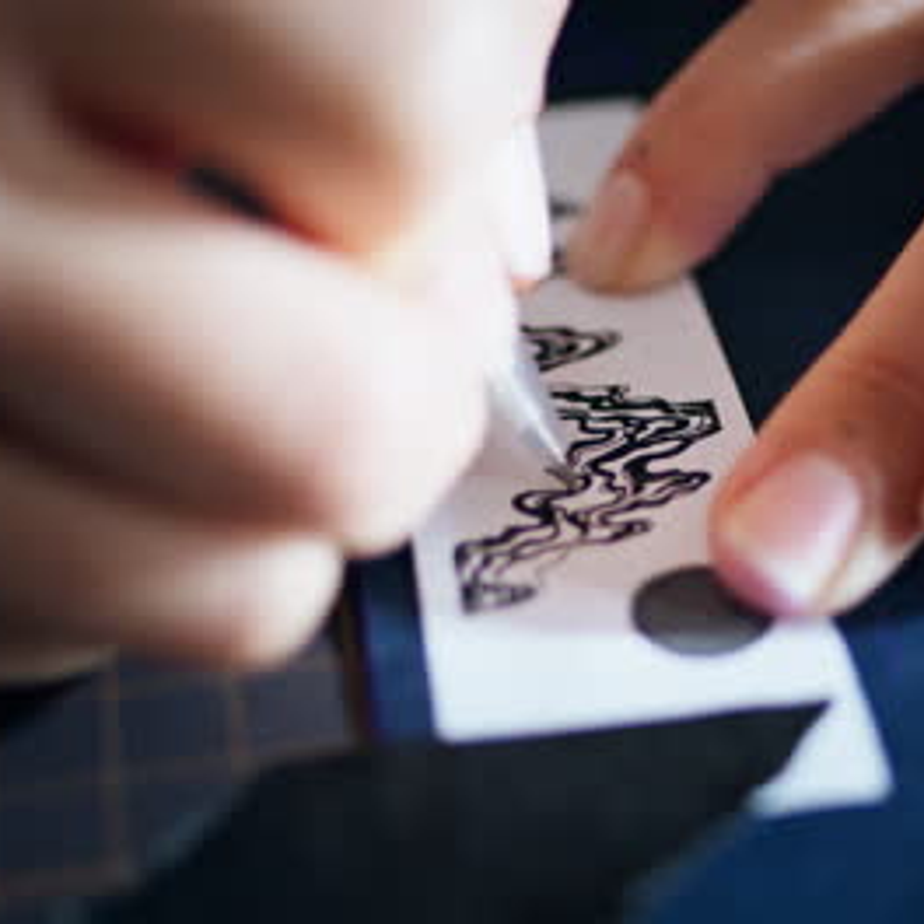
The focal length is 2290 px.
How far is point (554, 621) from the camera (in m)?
0.272
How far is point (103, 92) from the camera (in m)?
0.213
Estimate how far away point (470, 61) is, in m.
0.218
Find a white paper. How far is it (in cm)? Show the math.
Location: (603, 575)
Edge pixels: (547, 120), (757, 806)
Span in pixels = √((757 − 547)² + (806 − 120)²) = 717 px
True span ≈ 8.5 cm
Distance = focal length × true span / span in pixels = 2290 × 8.5 / 717 = 27.1 cm
